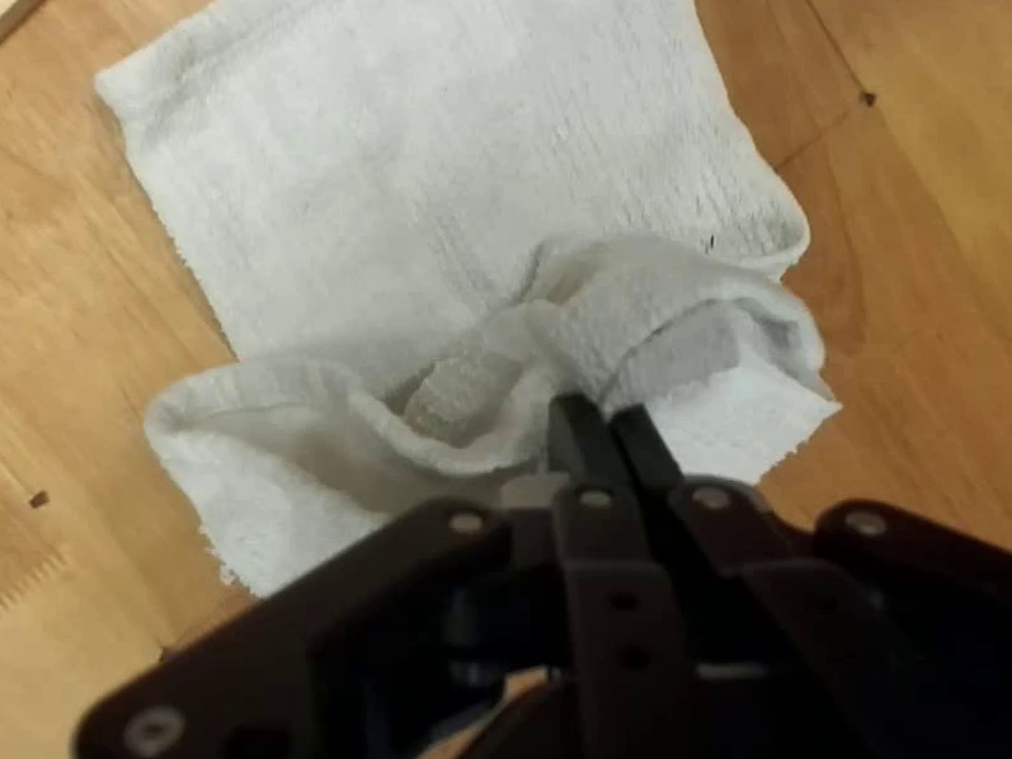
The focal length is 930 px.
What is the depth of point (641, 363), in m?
0.16
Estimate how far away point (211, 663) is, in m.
0.09
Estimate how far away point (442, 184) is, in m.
0.31
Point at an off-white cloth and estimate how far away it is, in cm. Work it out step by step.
Pixel: (475, 204)
Opposite edges: (192, 268), (751, 140)
Size in the image = √((751 - 192)² + (268 - 140)²) = 573 px
Physical size ≈ 19.4 cm
Depth = focal length × physical size / size in the image = 930 × 19.4 / 573 = 31.5 cm
